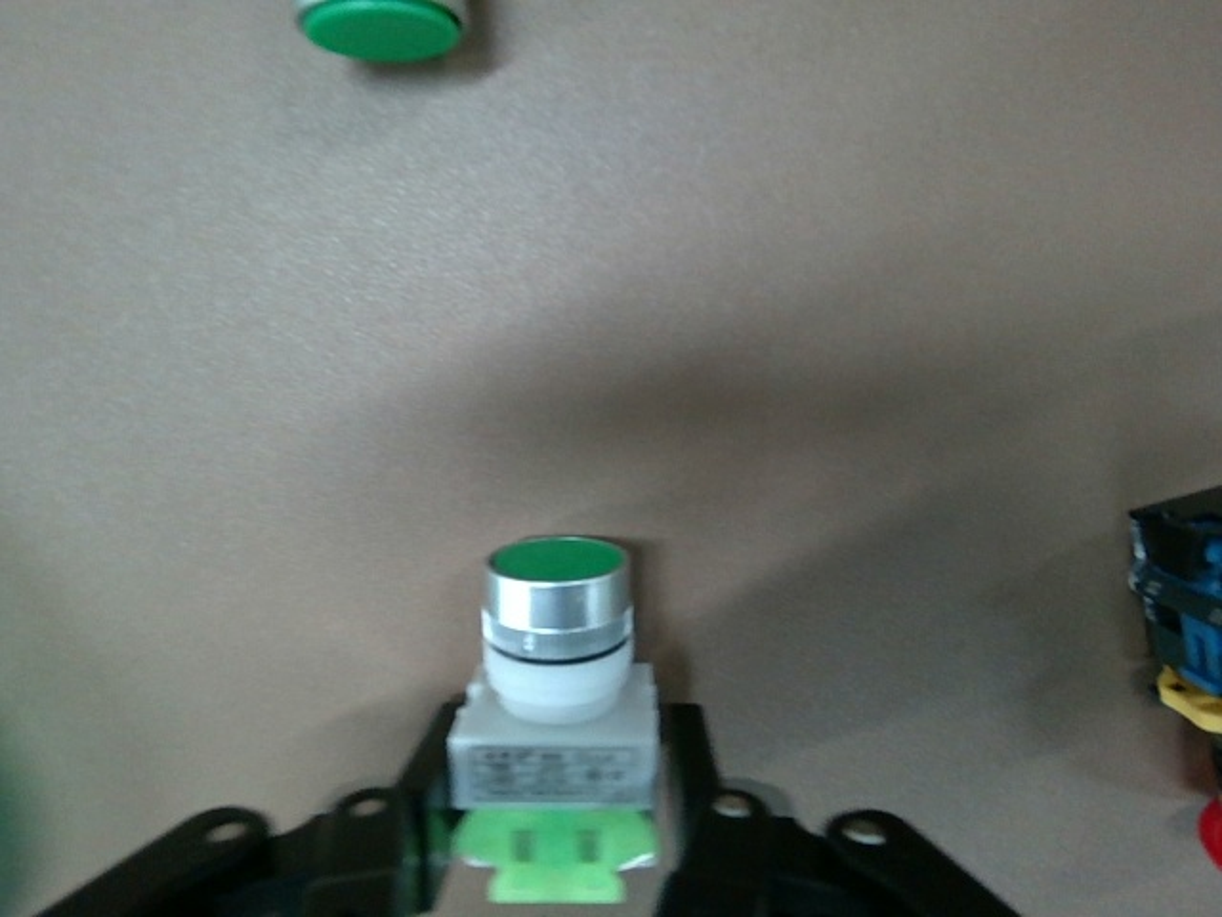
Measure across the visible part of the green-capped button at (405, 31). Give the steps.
Real span ≈ 2.4 cm
Opposite edges: (304, 31), (461, 31)
Span in the image = 461 - 304 = 157 px
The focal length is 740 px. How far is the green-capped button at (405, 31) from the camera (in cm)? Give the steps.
Distance from the camera = focal length * real span / span in the image = 740 * 2.4 / 157 = 11.3 cm
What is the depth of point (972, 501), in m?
0.152
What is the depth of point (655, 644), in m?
0.159
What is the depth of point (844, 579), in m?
0.156
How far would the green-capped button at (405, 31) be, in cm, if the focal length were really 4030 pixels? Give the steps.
Distance from the camera = focal length * real span / span in the image = 4030 * 2.4 / 157 = 61.6 cm
